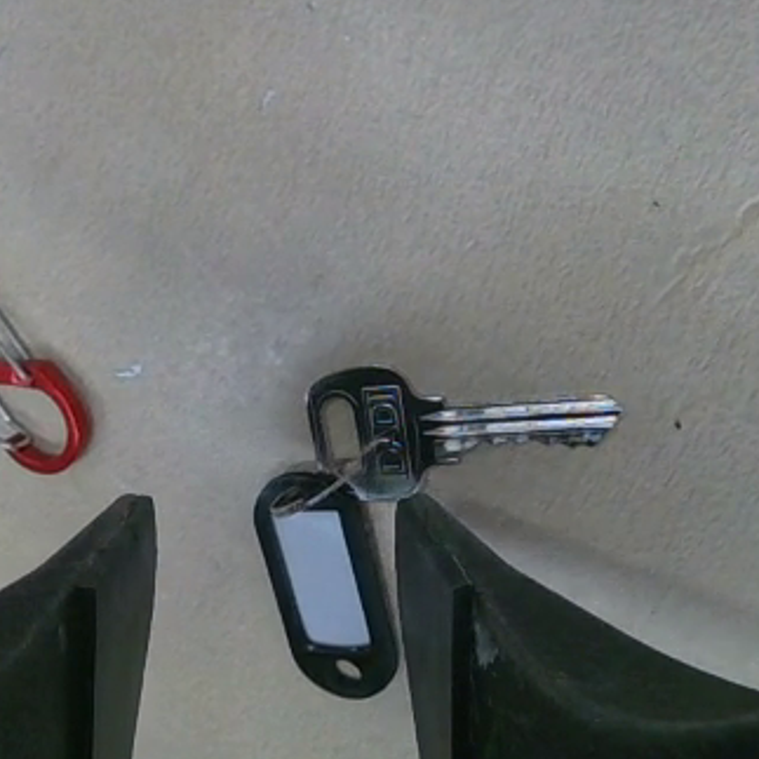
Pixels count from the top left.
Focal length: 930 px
(1) Looking at the image, how far left or right of the fingertips is the red clip? Answer in cm.
Solution: 5.1 cm left.
(2) Along the approach vector, what's the offset from the TCP to the red clip? Answer in cm.
Solution: 4.1 cm.
